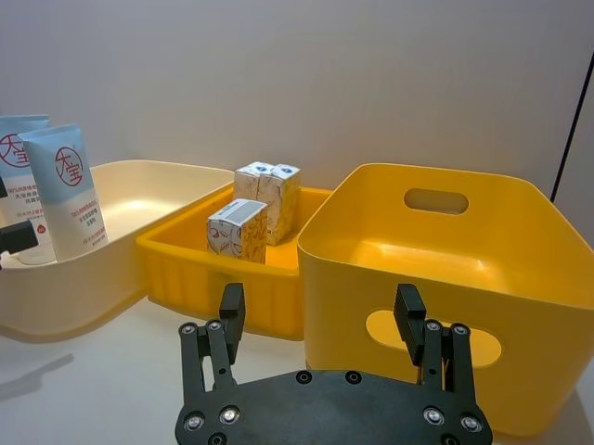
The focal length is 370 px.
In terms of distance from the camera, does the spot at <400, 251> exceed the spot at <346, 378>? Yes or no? Yes.
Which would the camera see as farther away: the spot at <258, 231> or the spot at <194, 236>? spot at <194, 236>
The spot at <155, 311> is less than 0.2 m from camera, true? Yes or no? No.
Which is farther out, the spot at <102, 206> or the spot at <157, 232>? spot at <102, 206>
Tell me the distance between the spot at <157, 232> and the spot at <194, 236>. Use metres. 0.067
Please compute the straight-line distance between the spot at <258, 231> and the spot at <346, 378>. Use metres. 0.244
